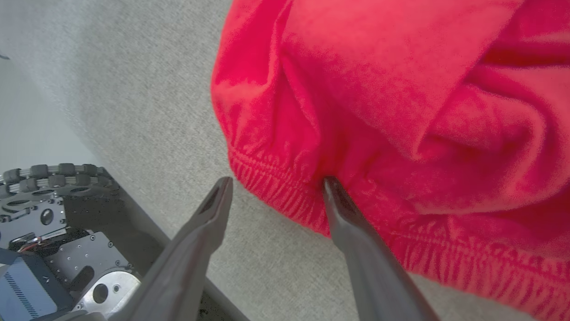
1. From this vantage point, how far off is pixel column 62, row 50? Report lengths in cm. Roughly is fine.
14 cm
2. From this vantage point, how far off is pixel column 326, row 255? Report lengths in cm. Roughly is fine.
10 cm
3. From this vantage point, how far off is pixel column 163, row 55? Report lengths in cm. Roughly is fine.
12 cm
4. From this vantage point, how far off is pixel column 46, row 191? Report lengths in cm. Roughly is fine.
32 cm
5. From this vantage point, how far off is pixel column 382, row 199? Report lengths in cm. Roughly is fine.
10 cm
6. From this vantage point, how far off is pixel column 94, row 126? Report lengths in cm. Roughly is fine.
13 cm
